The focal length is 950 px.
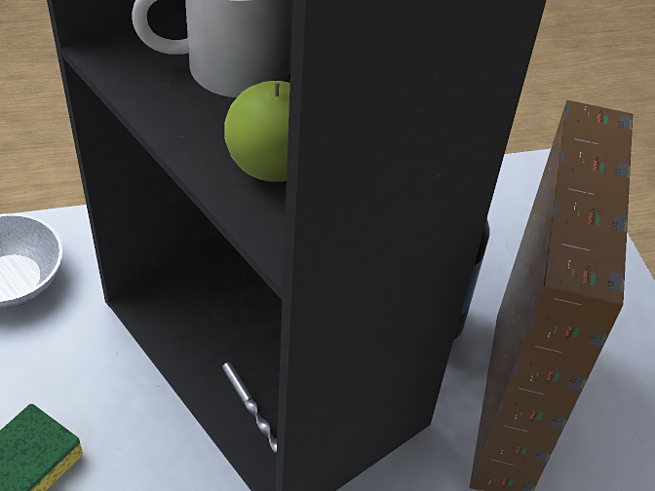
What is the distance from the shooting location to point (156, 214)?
891 millimetres

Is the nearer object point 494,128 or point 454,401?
point 494,128

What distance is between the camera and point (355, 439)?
2.540 ft

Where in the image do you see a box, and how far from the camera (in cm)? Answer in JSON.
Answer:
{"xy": [557, 298], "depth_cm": 62.1}

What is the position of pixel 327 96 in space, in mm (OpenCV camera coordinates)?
(0, -71, 455)

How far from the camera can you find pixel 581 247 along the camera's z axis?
25.18 inches

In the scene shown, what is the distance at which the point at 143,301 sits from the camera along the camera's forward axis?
0.934m

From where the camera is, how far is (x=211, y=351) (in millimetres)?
900

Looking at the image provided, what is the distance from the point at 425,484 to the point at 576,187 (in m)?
0.309

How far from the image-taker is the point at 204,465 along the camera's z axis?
0.833 metres

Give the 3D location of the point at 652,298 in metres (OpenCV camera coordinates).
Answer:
(0.340, 0.056, 0.985)

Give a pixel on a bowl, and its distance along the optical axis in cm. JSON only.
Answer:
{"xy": [2, 260], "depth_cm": 96.3}

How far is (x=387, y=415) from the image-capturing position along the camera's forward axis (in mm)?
785

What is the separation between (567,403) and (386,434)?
17.3 centimetres

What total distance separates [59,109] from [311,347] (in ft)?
5.288

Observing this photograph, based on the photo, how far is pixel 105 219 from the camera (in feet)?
2.795

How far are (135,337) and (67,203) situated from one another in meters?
1.065

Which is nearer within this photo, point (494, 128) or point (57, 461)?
point (494, 128)

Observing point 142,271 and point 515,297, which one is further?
point 142,271
